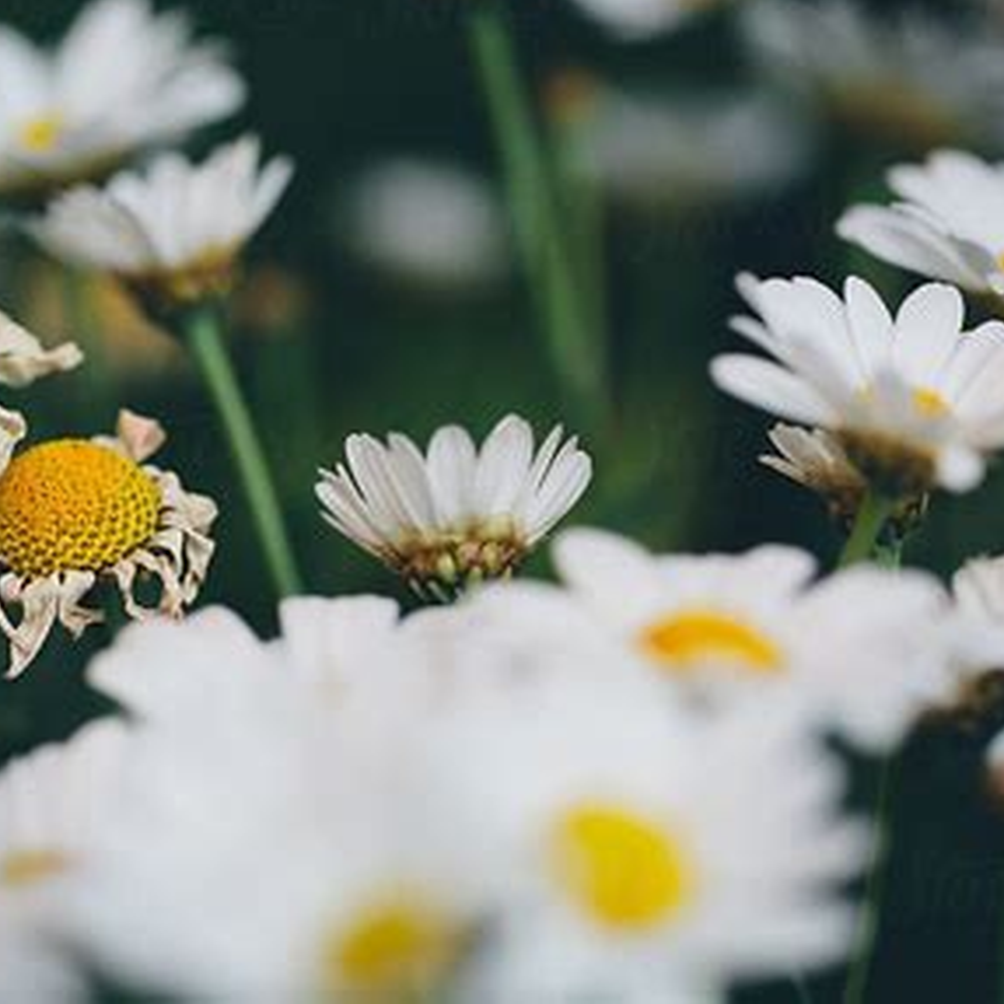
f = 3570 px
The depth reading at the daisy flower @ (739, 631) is 28.0 centimeters.
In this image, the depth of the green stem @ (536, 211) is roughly 48.5 centimeters.
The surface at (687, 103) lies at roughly 62.0 centimeters from the camera.
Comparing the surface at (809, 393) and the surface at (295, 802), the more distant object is the surface at (809, 393).
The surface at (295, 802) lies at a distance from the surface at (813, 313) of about 10.4 centimeters.
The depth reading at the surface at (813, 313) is 32.9 centimeters.
